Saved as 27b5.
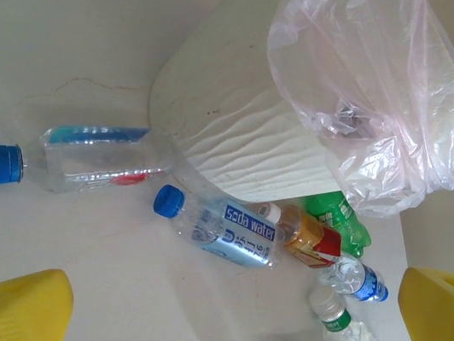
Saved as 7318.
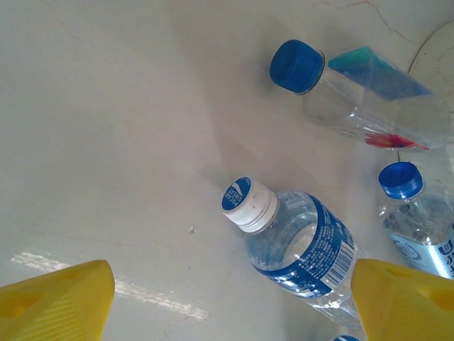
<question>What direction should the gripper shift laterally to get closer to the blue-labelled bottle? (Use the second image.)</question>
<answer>right</answer>
